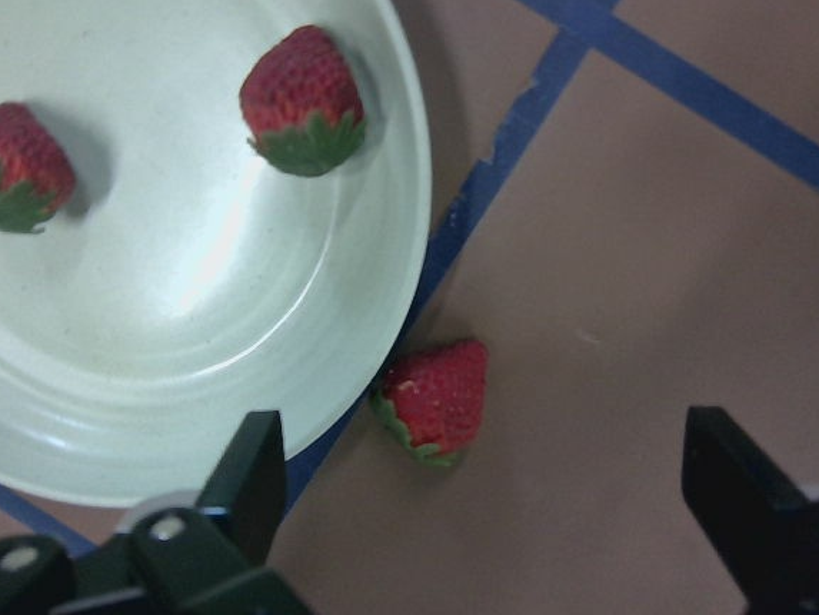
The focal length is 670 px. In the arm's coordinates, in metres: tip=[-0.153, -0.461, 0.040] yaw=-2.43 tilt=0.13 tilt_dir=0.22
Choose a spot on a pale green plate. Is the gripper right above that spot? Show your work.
Pale green plate: pixel (179, 288)
Spot straight below the gripper: (489, 388)
Offset right in the image ≈ -0.093 m
Offset up in the image ≈ 0.029 m
Image right, in the arm's axes = (cos(yaw), sin(yaw)) = (cos(-2.43), sin(-2.43)) = (-0.757, -0.653)
Image up, in the arm's axes = (-sin(yaw), cos(yaw)) = (0.653, -0.757)
Move = offset right × image right + offset up × image up = -0.093 × (-0.757, -0.653) + 0.029 × (0.653, -0.757) = (0.089, 0.039) m
New position = tip + move = (-0.153, -0.461) + (0.089, 0.039) = (-0.064, -0.422) m
Distance to move = √(0.089² + 0.039²) = 0.097 m
Lined up (within 0.02 m)? 0.097 ≥ 0.02, so no
